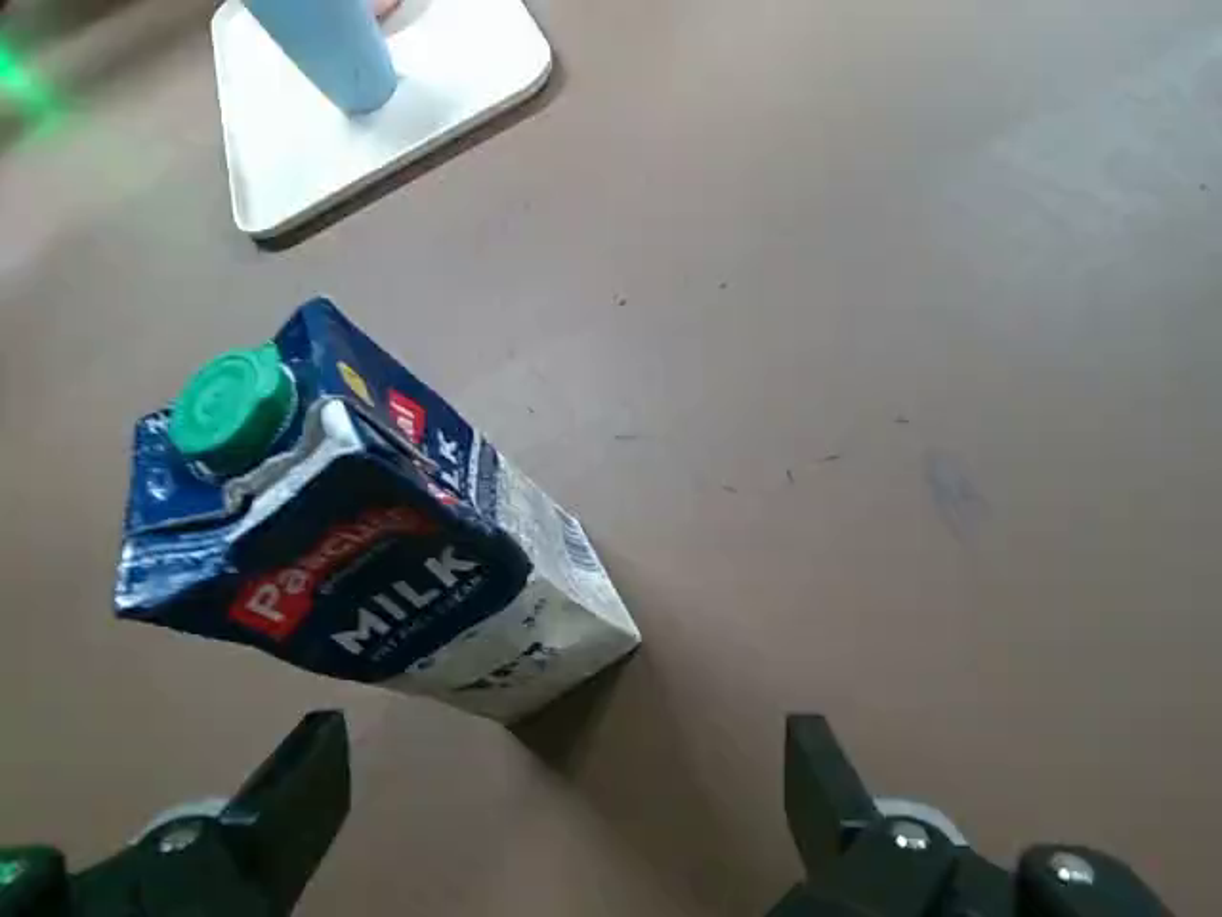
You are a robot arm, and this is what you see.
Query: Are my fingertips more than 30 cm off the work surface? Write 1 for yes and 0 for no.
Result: 0
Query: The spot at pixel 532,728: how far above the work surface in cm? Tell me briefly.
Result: Its height is 0.0 cm.
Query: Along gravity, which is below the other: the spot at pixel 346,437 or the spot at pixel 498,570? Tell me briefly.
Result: The spot at pixel 498,570 is lower.
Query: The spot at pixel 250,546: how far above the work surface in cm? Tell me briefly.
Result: It's 19.2 cm up.
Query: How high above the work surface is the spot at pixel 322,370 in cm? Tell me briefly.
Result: It's 19.6 cm up.
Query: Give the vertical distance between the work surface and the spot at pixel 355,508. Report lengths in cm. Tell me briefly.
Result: Its height is 18.3 cm.
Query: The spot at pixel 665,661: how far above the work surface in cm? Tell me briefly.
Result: It's 0.0 cm up.
